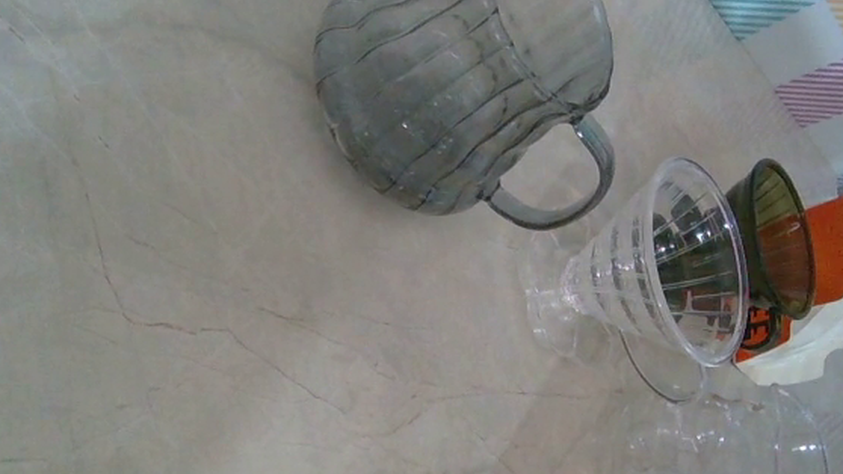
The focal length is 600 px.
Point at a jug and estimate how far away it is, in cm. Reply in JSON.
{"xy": [449, 62], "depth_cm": 21.3}
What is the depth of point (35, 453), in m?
0.175
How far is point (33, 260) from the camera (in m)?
0.182
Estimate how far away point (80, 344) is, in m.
0.187
